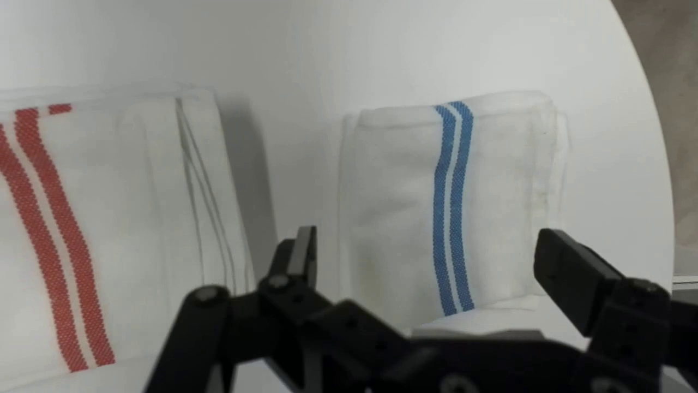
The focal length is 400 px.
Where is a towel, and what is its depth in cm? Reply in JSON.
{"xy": [451, 167], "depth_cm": 25.6}
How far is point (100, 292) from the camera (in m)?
0.218
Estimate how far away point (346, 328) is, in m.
0.089
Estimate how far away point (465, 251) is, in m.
0.278
